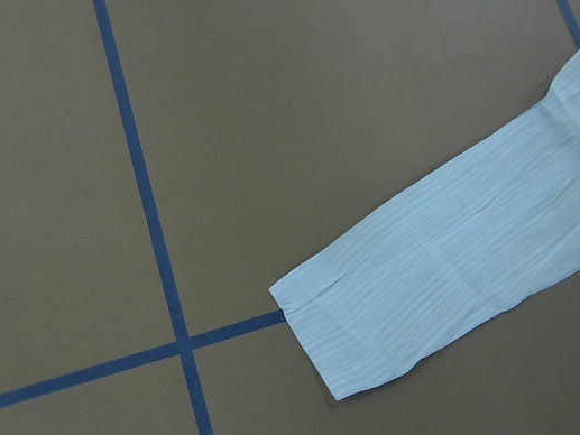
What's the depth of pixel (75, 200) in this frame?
41.6 cm
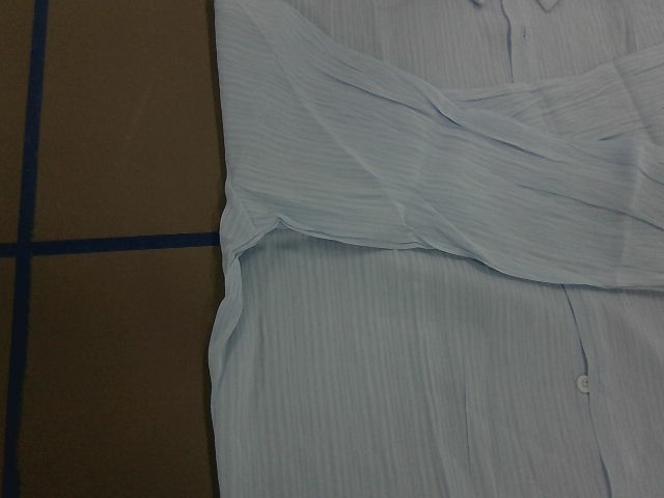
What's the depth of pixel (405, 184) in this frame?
36.3 cm
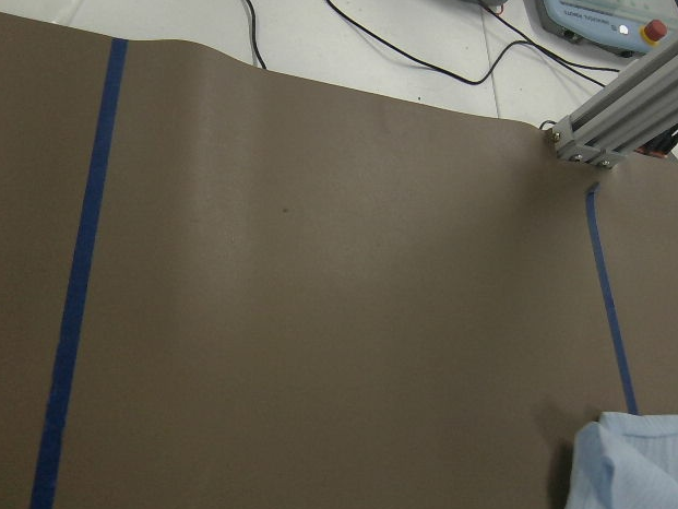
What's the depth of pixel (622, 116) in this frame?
40.0 cm
